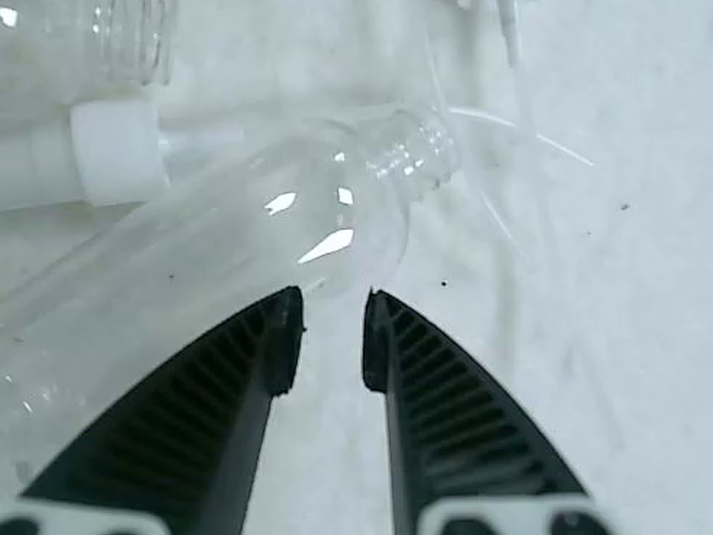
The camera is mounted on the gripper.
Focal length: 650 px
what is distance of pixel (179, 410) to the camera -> around 101mm
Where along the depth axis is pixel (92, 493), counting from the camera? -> around 84mm
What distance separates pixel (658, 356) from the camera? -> around 194mm
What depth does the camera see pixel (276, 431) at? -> around 172mm
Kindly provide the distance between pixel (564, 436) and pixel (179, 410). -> around 125mm
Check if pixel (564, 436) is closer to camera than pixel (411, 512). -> no
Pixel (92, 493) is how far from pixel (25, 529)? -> around 11mm
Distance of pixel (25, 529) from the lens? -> around 74mm
